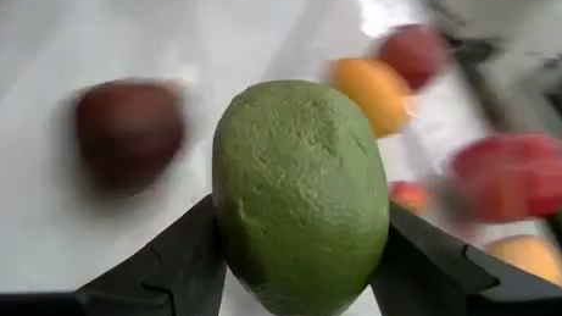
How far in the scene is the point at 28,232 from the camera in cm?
20.5

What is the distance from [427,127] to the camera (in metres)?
0.40

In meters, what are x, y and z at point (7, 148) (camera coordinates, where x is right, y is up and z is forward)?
(-0.161, 0.006, 0.222)

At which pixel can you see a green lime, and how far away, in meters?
(301,194), 0.077 meters

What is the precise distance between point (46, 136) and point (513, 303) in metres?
0.26

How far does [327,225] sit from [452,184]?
0.33m

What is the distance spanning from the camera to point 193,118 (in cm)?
28.9

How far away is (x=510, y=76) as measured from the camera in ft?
8.21

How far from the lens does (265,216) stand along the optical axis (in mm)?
78

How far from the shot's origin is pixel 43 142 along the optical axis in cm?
23.3

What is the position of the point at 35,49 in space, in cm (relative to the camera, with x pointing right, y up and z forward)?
(-17.2, 7.6, 26.4)

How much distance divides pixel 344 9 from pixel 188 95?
0.823 ft

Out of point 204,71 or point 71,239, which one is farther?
point 204,71

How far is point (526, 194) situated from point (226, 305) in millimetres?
235

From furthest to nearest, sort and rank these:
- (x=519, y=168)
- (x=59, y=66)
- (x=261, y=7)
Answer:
(x=261, y=7) → (x=519, y=168) → (x=59, y=66)

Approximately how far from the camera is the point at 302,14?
1.379 ft

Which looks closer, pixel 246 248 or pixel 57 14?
pixel 246 248

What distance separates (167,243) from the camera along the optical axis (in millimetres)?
75
